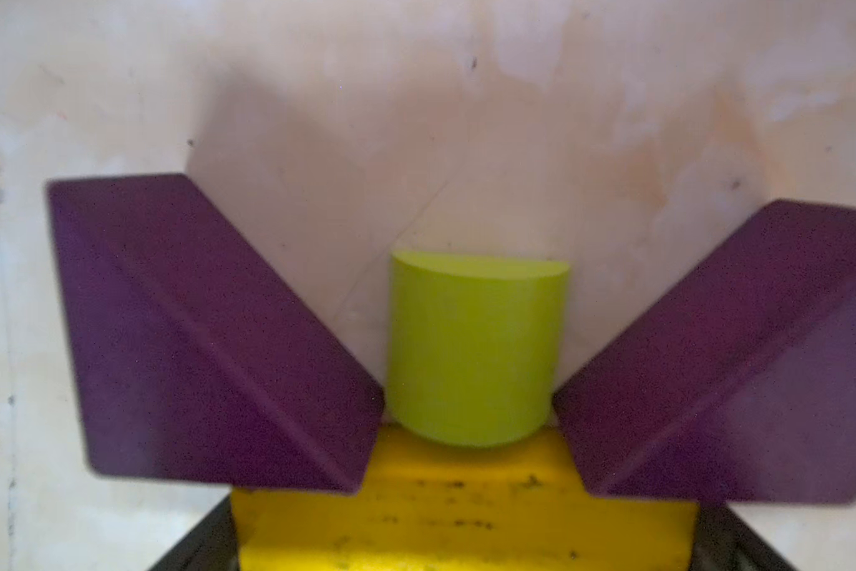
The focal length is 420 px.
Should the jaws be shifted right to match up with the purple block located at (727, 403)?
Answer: yes
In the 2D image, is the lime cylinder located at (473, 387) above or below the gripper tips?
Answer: The lime cylinder located at (473, 387) appears above the gripper tips in the 2D image.
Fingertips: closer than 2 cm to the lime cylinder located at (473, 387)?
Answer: no
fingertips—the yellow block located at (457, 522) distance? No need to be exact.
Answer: The fingertips are 2 cm from the yellow block located at (457, 522).
